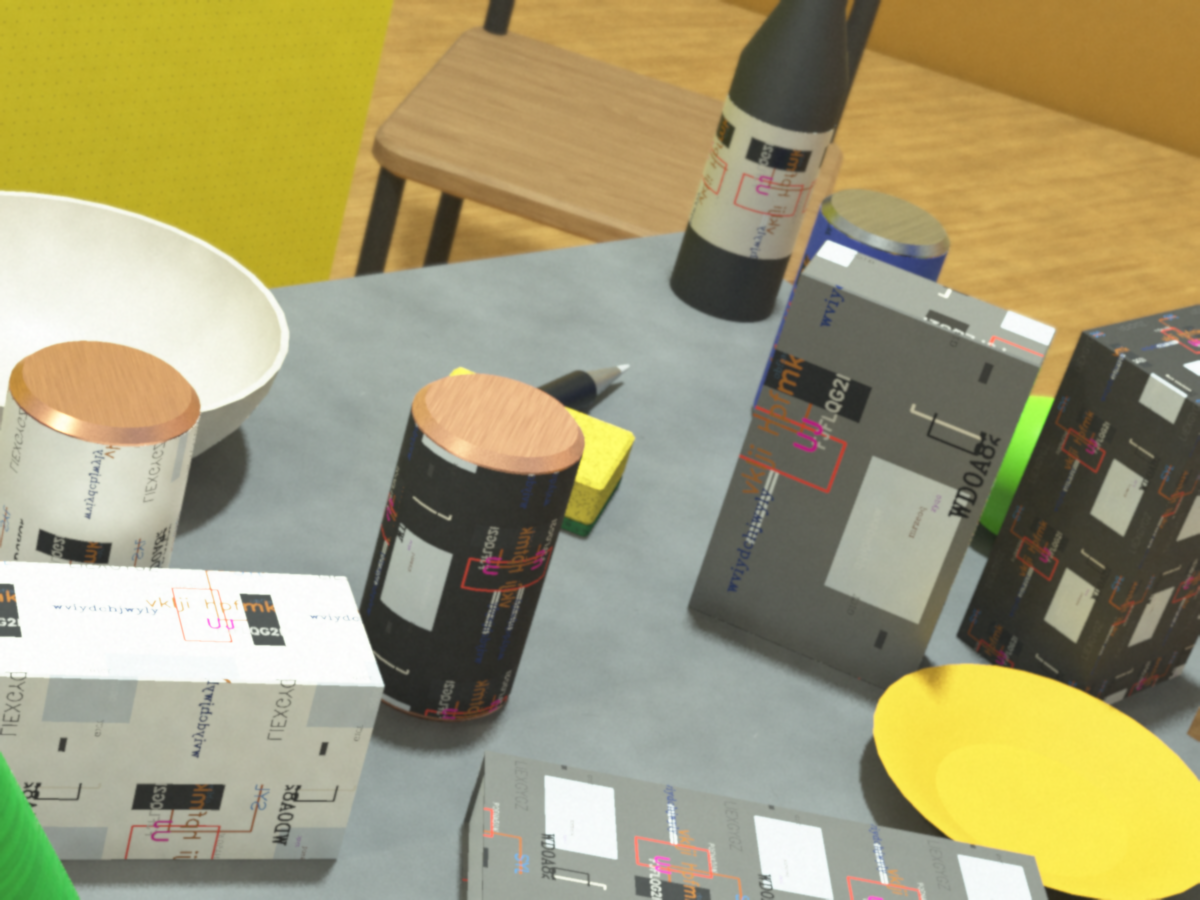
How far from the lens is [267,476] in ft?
3.321

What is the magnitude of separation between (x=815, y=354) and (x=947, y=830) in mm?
198

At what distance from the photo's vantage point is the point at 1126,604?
38.74 inches

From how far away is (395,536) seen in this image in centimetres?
86.4

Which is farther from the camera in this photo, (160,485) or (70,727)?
(160,485)

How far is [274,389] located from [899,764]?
34.7 centimetres

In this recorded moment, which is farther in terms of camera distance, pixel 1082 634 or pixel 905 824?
pixel 1082 634

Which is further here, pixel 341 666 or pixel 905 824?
pixel 905 824

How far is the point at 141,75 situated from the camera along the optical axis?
1.468 metres

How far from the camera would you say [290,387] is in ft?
3.555

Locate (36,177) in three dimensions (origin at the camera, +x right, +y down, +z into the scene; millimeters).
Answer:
(-353, -171, 1456)

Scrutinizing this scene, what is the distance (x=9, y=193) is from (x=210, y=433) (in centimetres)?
18.2

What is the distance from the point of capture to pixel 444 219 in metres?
2.671

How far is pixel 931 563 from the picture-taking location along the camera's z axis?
964 mm

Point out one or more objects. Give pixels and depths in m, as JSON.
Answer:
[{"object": "box", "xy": [1104, 520], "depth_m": 0.980}, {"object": "can", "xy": [467, 543], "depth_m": 0.848}]

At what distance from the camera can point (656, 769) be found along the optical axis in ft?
2.967

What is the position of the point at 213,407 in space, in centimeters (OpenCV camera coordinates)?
(-15.4, -1.7, 92.9)

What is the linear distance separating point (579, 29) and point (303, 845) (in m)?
3.360
